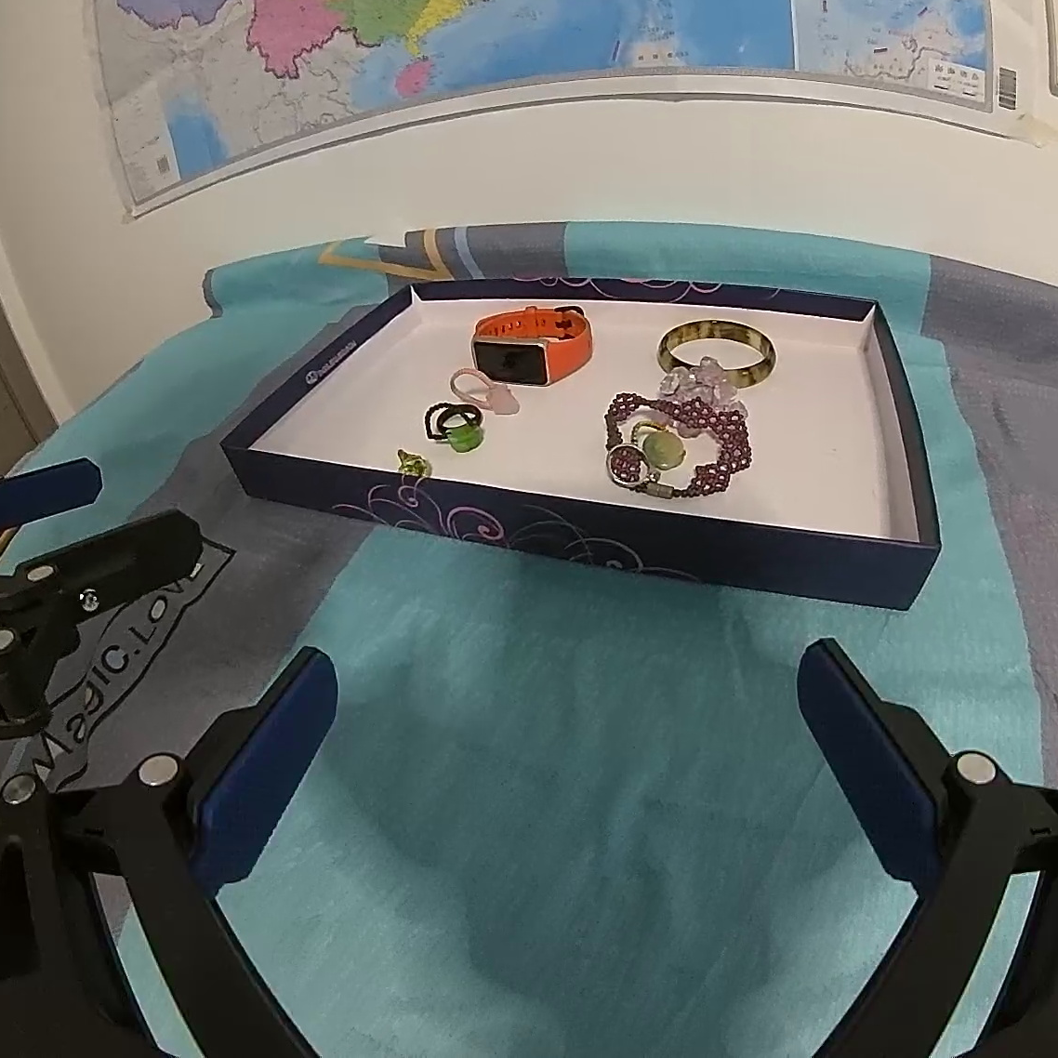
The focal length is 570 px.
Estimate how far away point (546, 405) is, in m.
0.27
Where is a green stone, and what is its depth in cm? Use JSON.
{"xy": [661, 447], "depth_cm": 22.6}
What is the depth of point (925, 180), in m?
0.27
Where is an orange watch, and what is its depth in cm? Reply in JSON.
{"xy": [532, 346], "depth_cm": 27.4}
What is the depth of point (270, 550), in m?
0.22
